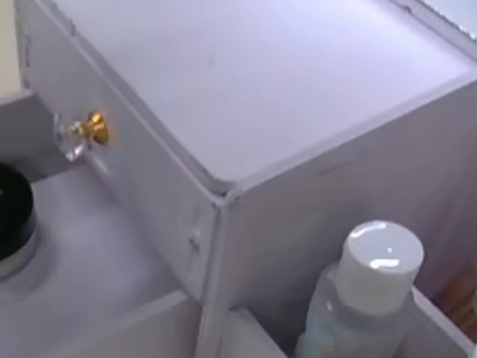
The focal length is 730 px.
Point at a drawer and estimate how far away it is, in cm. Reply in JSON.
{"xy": [159, 194], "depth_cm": 24.9}
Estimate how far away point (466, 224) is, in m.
0.302
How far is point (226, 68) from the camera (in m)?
0.260
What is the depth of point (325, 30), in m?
0.281
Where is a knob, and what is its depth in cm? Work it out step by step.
Location: (88, 133)
Endpoints: (56, 139), (108, 134)
Size in the image = sqrt((108 - 56)^2 + (139 - 134)^2) = 52 px
Physical size ≈ 1.9 cm
Depth = focal length * physical size / size in the image = 730 * 1.9 / 52 = 26.7 cm
